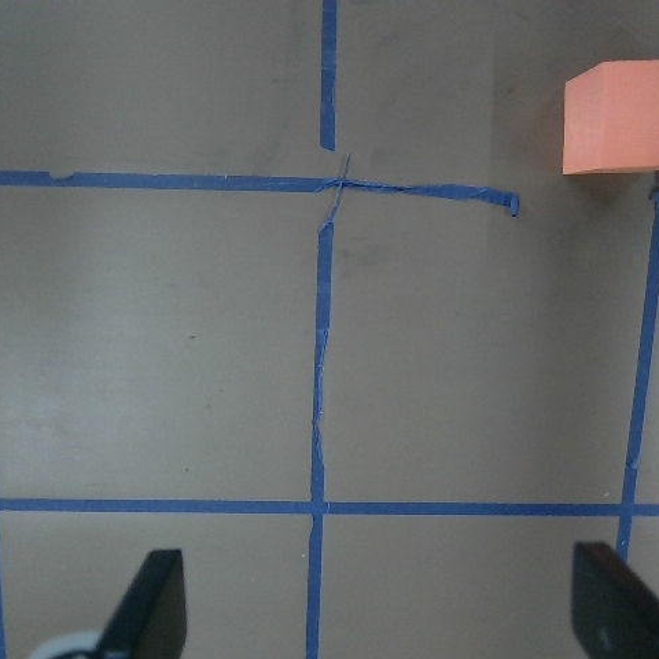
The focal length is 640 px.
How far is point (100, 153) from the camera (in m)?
0.432
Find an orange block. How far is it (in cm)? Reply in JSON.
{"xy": [630, 110], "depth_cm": 37.9}
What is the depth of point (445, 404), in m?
0.468
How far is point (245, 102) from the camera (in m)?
0.428
